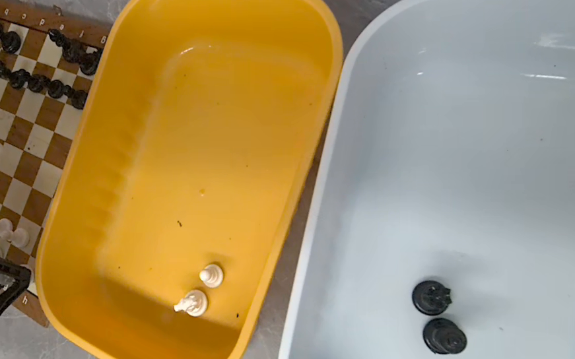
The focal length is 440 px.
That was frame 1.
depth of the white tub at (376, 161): 32.0 centimeters
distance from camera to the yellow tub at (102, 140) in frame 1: 31.8 centimeters
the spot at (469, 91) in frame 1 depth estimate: 32.2 centimeters
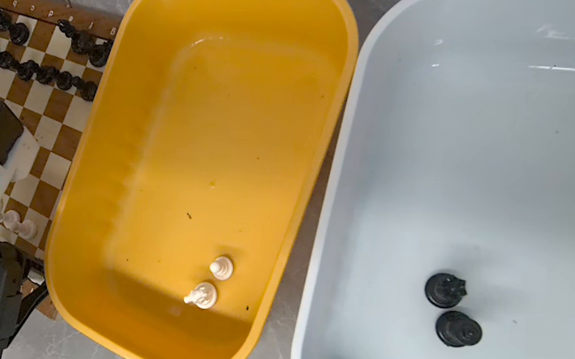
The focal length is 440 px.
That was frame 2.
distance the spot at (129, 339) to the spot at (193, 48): 21.9 centimeters
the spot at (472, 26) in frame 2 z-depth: 30.0 centimeters
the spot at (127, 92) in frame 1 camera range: 33.2 centimeters
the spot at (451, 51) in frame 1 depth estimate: 31.1 centimeters
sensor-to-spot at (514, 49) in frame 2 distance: 31.3 centimeters
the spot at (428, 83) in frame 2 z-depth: 32.8 centimeters
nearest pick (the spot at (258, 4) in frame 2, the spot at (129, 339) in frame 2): the spot at (129, 339) in frame 2
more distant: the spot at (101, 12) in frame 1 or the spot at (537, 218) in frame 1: the spot at (101, 12) in frame 1
